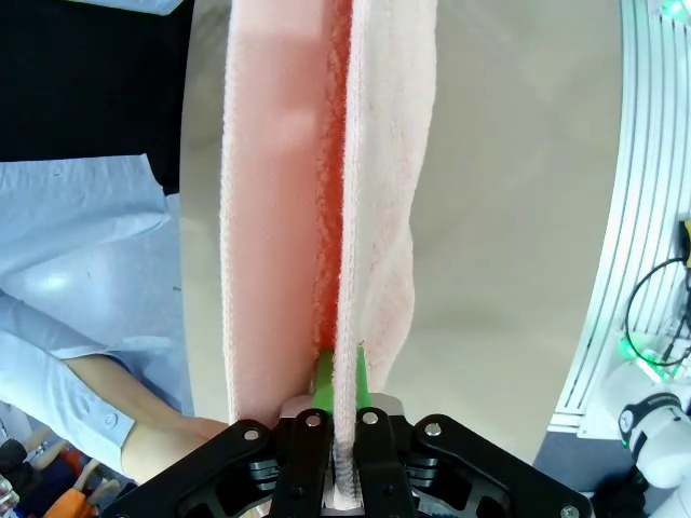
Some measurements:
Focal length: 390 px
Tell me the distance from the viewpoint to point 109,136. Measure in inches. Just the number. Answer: 16
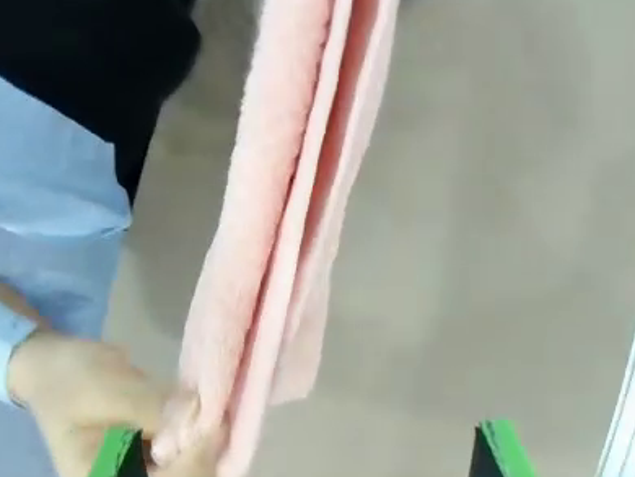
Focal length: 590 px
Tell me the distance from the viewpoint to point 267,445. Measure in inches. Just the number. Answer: 24
